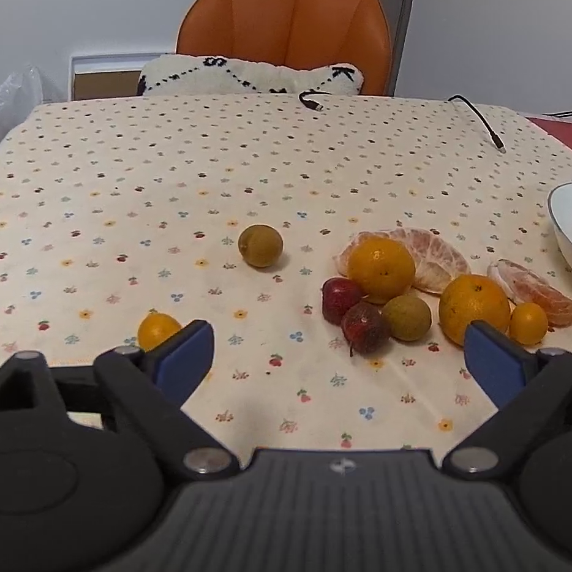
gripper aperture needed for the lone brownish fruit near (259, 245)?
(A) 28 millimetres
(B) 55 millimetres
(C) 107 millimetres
(A)
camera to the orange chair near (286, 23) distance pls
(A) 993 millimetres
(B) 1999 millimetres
(A)
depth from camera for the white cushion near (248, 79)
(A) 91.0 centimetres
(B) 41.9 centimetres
(A)
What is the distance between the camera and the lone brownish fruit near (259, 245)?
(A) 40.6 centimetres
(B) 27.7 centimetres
(B)
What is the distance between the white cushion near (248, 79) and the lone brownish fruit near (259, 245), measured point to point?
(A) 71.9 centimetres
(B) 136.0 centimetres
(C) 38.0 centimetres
(A)
